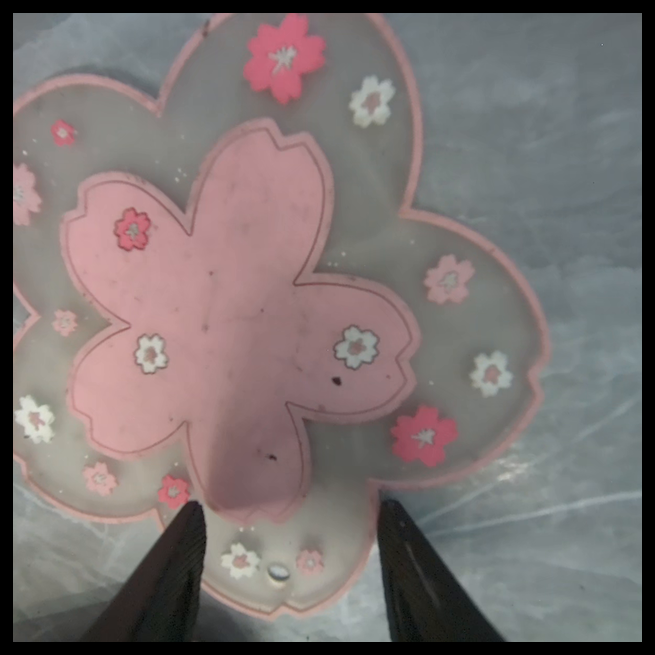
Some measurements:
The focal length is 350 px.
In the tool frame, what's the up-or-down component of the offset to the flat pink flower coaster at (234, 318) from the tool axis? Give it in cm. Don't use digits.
Up by five centimetres.
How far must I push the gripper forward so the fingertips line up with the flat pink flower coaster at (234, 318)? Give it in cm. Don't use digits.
Two centimetres.
